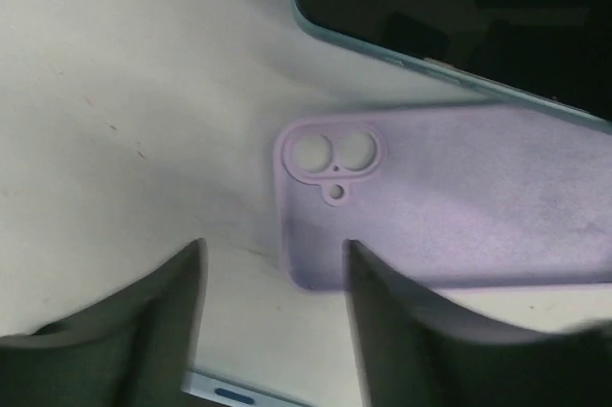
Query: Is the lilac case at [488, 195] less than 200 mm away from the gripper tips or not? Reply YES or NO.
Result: YES
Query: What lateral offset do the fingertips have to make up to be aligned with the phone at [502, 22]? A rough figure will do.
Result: right 6 cm
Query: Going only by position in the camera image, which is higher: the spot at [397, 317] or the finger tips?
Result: the finger tips
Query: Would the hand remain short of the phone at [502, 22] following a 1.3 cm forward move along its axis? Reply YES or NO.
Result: YES
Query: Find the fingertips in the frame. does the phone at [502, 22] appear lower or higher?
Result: higher
